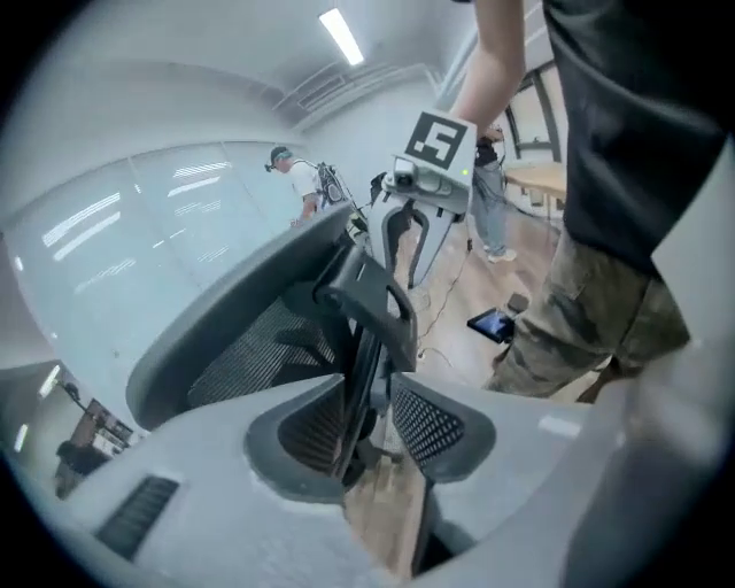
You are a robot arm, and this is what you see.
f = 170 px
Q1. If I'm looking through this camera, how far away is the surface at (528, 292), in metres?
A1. Roughly 1.02 metres

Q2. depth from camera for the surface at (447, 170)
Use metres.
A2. Roughly 0.15 metres

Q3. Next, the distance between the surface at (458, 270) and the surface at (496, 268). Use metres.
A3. Roughly 0.35 metres

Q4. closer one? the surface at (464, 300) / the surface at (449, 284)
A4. The surface at (464, 300)

